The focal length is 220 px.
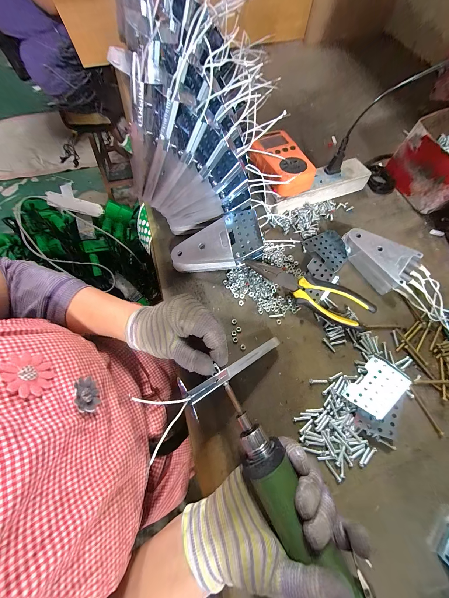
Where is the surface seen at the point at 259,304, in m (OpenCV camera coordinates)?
(0.052, 0.009, 0.321)

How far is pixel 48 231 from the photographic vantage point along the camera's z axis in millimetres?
818

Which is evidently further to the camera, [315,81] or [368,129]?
[315,81]

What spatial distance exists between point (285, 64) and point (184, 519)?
902 mm

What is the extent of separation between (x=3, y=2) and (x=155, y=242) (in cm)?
96.9

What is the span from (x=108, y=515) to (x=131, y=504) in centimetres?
3.0

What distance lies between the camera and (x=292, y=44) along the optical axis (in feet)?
1.92

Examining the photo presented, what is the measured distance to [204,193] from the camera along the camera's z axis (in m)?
0.29

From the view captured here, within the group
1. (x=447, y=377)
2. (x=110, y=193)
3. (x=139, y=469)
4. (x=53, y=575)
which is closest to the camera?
(x=53, y=575)

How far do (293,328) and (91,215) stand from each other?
91.3 centimetres

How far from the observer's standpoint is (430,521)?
23.1 centimetres

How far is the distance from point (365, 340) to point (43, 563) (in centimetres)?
37.5

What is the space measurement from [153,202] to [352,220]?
0.34 meters

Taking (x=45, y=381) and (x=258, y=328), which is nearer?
(x=45, y=381)

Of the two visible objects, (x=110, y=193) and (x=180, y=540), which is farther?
(x=110, y=193)

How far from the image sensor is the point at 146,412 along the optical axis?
32.1 centimetres

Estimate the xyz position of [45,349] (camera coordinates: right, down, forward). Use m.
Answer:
(-0.177, 0.050, 0.213)

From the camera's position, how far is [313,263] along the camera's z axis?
13.32 inches

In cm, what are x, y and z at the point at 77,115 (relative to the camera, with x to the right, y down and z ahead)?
(-58.5, -73.3, 85.8)

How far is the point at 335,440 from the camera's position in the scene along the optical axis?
25.7cm

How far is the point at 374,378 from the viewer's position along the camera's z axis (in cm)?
26.9

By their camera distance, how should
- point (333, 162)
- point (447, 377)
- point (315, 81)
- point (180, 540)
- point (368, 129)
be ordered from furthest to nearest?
point (315, 81)
point (368, 129)
point (333, 162)
point (447, 377)
point (180, 540)

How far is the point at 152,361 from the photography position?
370 millimetres
